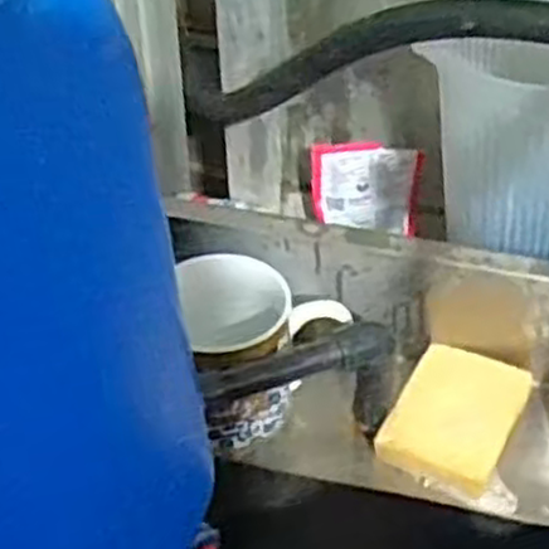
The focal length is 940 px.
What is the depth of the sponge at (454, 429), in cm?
63.5
